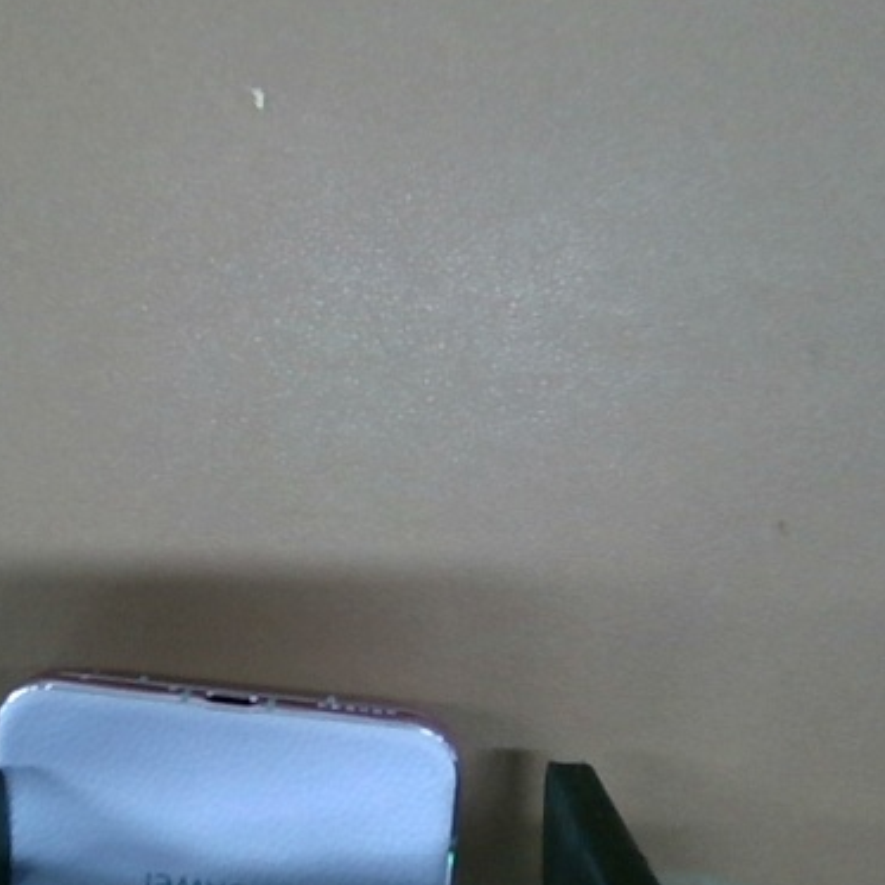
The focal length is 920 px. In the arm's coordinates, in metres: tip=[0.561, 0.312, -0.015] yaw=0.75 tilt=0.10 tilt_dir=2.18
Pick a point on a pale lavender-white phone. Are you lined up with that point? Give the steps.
Pale lavender-white phone: pixel (221, 841)
Going straight down, the gripper lands at: (274, 785)
Offset right in the picture ≈ -0.007 m
Offset up in the picture ≈ 0.000 m
Picture right, in the arm's axes = (cos(yaw), sin(yaw)) = (cos(0.75), sin(0.75)) = (0.732, 0.682)
Picture up, in the arm's axes = (-sin(yaw), cos(yaw)) = (-0.682, 0.732)
Move = offset right × picture right + offset up × picture up = -0.007 × (0.732, 0.682) + 0.000 × (-0.682, 0.732) = (-0.005, -0.005) m
Goal = tip + move = (0.561, 0.312) + (-0.005, -0.005) = (0.556, 0.307) m
Distance to move = √((-0.005)² + (-0.005)²) = 0.007 m
Lined up (within 0.02 m)? 0.007 < 0.02, so yes
